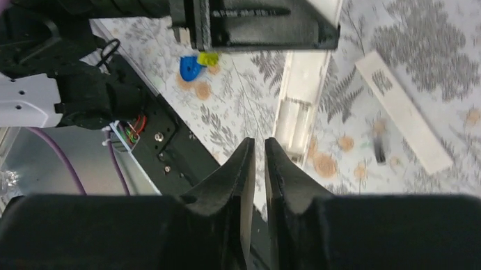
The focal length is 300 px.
the white strip @ [427, 147] left or right of hand	right
gripper advance to level with the white strip @ [427, 147]	0.094 metres
